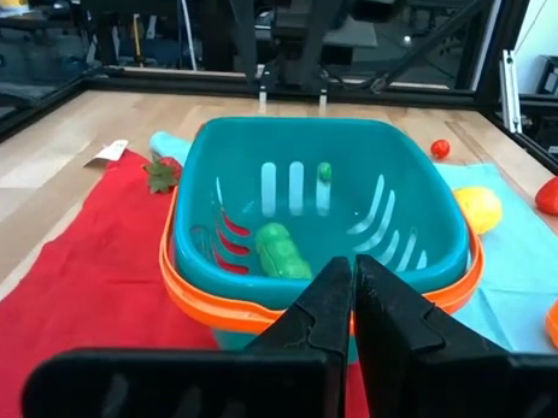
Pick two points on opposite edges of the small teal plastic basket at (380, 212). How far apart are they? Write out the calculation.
Real size ≈ 15.4 cm
Opposite edges: (176, 213), (460, 213)
Size in pixels = 460 - 176 = 284 px
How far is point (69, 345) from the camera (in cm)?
23.4
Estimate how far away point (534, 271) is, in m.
0.332
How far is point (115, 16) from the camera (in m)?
0.990
